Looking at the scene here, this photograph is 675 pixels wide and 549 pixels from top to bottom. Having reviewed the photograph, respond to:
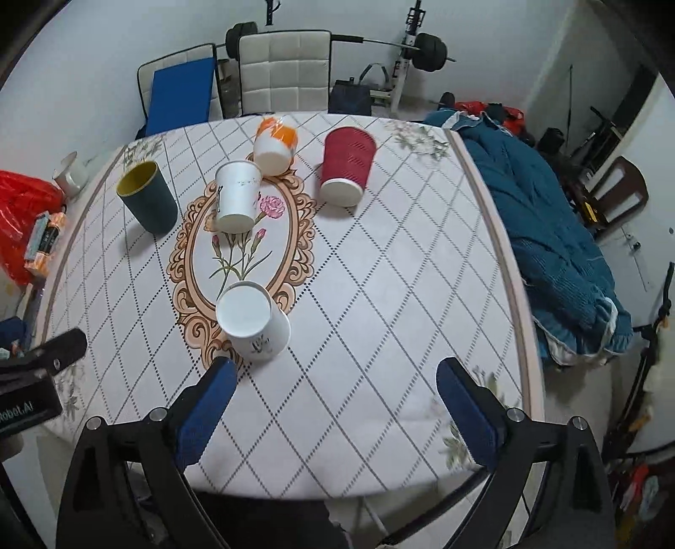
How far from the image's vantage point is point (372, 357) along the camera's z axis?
307 mm

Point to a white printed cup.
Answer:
(237, 197)

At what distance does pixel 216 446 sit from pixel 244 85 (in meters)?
1.191

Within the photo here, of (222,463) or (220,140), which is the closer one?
(222,463)

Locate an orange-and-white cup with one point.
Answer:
(275, 145)

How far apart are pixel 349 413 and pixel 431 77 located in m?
2.488

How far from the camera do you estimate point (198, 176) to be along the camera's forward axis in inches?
17.09

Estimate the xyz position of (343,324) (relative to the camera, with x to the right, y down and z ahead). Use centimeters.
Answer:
(1.1, 4.7, 32.5)

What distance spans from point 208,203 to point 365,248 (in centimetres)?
28.2

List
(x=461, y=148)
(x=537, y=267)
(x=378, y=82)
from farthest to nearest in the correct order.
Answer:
(x=378, y=82) > (x=537, y=267) > (x=461, y=148)

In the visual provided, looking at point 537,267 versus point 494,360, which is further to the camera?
point 537,267

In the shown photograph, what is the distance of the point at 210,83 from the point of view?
0.707m

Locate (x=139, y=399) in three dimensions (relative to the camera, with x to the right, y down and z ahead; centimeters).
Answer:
(-26.6, 15.3, 25.6)

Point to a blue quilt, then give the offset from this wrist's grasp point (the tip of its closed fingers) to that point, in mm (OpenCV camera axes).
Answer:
(549, 228), offset (824, -260, 601)

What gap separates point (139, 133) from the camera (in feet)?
2.522

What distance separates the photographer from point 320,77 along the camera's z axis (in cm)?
82.0

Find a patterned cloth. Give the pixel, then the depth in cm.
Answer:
[380,317], 33.1 cm

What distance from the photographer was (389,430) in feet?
0.877

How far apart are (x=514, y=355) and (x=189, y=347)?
1.506 ft

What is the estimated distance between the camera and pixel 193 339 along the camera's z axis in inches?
11.90

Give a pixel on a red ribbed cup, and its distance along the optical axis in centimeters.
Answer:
(347,166), 36.5 centimeters

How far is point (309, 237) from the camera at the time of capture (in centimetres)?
38.0
